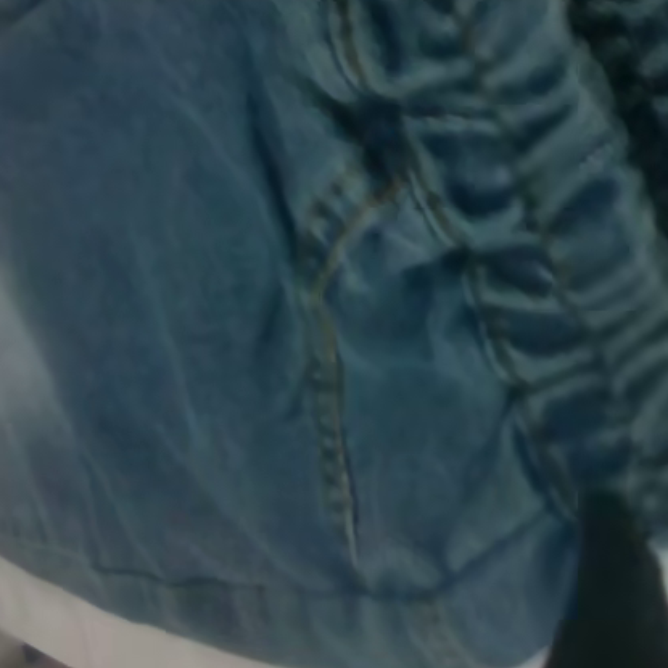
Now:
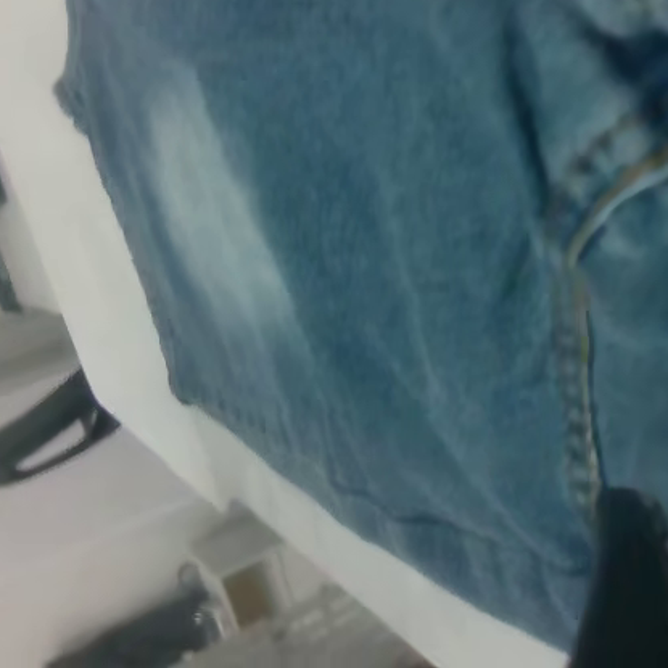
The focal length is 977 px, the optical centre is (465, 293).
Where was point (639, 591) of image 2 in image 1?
on the gripper
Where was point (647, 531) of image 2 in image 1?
on the gripper
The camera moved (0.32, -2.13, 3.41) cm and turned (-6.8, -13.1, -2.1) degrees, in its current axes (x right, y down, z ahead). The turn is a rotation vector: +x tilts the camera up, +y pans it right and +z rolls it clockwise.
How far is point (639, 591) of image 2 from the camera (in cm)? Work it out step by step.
In image 1: it moves with the camera, so can't triangulate
Estimated depth ≈ 9.7 cm
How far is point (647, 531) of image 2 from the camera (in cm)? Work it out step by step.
In image 1: it moves with the camera, so can't triangulate
Estimated depth ≈ 11.2 cm
